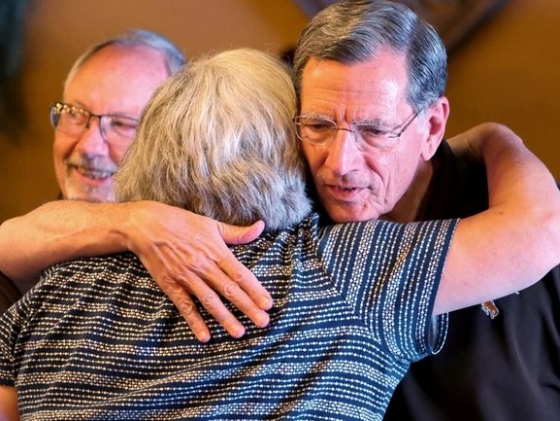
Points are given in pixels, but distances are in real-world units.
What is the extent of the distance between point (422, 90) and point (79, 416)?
3.26 feet

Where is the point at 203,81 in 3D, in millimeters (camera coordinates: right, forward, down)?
(-140, 3368, -235)

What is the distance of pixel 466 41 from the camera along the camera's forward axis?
5.60 metres

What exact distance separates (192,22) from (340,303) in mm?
3669

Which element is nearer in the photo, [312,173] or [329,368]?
[329,368]

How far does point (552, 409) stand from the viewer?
11.9ft

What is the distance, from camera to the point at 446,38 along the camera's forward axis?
557 centimetres

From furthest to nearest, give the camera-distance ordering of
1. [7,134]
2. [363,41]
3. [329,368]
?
1. [7,134]
2. [363,41]
3. [329,368]

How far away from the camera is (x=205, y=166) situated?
127 inches

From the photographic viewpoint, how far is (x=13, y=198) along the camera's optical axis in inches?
298

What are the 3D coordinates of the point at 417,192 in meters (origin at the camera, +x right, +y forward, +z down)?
(0.29, 3.89, -0.04)

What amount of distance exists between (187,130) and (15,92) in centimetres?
417

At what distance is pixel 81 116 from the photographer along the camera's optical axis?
4944 millimetres

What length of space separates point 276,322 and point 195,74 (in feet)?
2.05

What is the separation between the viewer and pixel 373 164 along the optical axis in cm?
358

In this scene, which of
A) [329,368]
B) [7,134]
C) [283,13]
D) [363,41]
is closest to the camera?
[329,368]

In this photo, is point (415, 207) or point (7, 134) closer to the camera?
point (415, 207)

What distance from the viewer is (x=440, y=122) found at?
3743 millimetres

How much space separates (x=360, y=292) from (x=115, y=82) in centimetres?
205

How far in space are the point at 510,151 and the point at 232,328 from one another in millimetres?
1005

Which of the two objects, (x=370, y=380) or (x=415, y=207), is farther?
(x=415, y=207)

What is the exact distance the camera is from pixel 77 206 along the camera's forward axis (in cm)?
383

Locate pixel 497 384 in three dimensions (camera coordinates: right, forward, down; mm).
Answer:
(420, 3559, 336)
